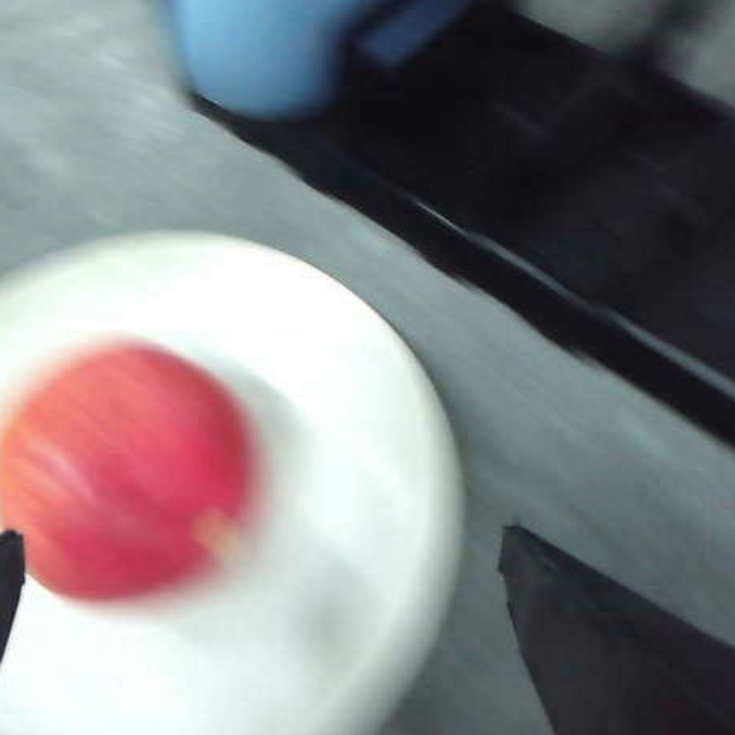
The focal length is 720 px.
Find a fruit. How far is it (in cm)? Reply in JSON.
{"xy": [124, 465], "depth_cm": 19.8}
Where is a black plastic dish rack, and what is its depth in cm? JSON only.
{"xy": [554, 172], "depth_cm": 25.8}
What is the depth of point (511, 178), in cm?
26.0
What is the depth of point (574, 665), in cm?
10.1
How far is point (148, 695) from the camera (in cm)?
21.8
